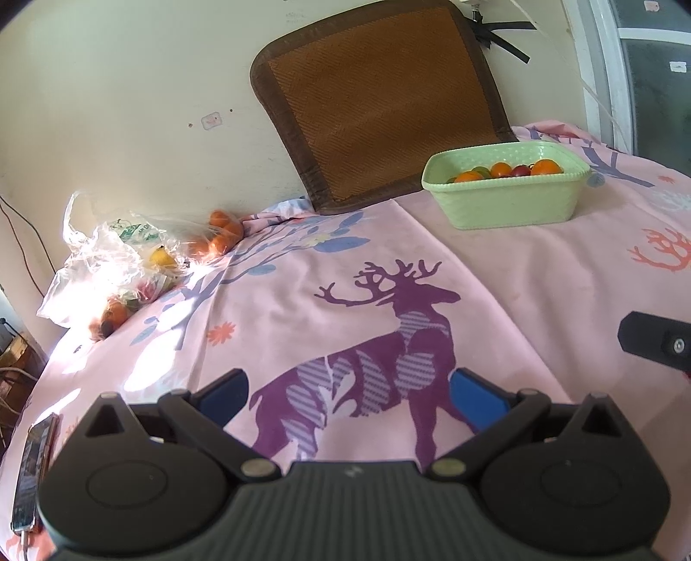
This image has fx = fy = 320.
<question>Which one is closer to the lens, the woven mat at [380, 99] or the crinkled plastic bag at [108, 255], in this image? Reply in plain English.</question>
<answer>Between the crinkled plastic bag at [108, 255] and the woven mat at [380, 99], the nearer to the camera turns out to be the crinkled plastic bag.</answer>
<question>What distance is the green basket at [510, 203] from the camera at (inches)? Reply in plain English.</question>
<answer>From the lens, the green basket at [510, 203] is about 10.1 in away.</answer>
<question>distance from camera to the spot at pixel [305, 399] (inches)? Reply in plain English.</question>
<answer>In this image, the depth of the spot at pixel [305, 399] is roughly 7.3 in.</answer>
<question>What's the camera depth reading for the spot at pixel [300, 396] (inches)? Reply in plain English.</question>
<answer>The range from the camera to the spot at pixel [300, 396] is 7.5 in.</answer>
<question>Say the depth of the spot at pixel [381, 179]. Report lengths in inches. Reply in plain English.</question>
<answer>The spot at pixel [381, 179] appears at a camera distance of 20.0 in.</answer>
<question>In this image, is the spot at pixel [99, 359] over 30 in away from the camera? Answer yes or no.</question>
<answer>no</answer>
